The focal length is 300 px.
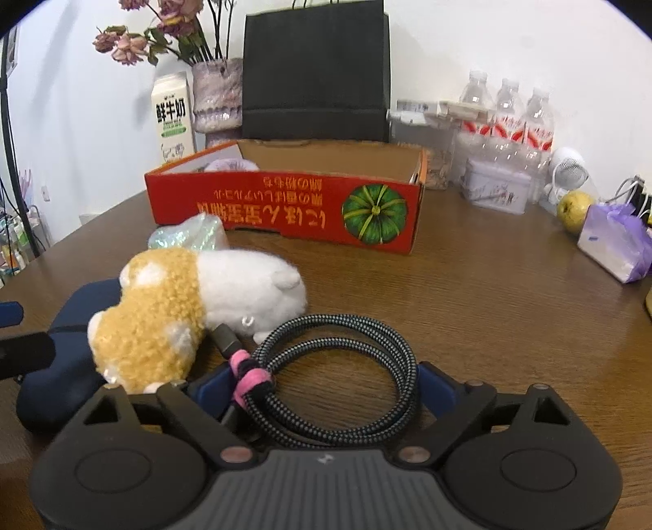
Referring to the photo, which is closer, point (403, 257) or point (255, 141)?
point (403, 257)

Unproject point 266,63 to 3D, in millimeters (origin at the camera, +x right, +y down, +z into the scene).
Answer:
(-104, -395, 400)

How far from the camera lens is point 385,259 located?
27.0 centimetres

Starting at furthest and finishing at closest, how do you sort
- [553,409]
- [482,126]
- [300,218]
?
1. [482,126]
2. [300,218]
3. [553,409]

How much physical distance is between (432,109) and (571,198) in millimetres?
250

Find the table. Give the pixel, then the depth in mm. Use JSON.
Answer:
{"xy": [489, 294], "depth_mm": 230}

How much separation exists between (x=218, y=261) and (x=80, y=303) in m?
0.13

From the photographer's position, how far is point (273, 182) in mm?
271

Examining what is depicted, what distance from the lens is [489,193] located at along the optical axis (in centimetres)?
39.7

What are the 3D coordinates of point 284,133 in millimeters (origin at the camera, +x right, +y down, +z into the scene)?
(-74, -277, 465)

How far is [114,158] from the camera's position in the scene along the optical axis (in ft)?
2.41

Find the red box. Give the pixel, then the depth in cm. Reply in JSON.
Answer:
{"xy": [285, 208], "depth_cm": 28.5}

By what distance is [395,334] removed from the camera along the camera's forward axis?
160 mm

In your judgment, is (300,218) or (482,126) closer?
(300,218)

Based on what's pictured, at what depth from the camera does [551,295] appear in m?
0.23

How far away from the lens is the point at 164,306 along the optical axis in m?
0.14

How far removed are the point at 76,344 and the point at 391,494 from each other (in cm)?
19.4

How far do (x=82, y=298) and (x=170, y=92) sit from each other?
0.47 m

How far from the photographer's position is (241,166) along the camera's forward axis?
35.6 centimetres

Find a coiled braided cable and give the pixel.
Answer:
(338,379)
